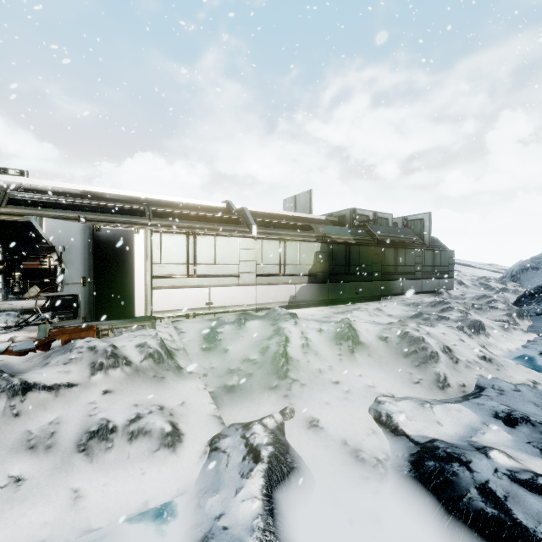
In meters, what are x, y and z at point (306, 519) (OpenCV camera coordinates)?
(0.42, 2.89, 3.16)

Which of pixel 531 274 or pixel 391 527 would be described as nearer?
pixel 391 527

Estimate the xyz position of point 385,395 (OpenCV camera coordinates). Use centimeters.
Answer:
(229, 248, 541)

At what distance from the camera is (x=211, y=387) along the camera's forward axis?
547cm

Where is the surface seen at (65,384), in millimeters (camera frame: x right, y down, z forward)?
(-3265, 1797, 4309)

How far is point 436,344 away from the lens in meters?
7.00

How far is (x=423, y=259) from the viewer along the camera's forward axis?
15727 mm

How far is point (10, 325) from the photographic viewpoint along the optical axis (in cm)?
702

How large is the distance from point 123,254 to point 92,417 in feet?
17.3

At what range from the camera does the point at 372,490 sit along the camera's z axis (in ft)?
11.3

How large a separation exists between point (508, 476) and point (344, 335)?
415 cm

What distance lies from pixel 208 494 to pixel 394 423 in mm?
3096

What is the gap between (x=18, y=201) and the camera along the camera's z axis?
1058 centimetres

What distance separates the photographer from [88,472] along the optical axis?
3.37 metres

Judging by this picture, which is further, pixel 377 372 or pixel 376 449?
pixel 377 372

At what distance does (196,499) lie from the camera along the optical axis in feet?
10.7

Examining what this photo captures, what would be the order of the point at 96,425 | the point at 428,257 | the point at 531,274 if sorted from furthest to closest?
the point at 531,274, the point at 428,257, the point at 96,425

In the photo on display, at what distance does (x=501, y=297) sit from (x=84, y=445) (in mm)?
18247

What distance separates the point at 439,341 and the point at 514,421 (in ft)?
9.80

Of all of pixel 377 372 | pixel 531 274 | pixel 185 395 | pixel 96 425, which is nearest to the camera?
pixel 96 425

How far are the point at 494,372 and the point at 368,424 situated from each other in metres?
4.19

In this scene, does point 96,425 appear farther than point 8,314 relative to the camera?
No

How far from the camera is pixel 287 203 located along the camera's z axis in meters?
21.2
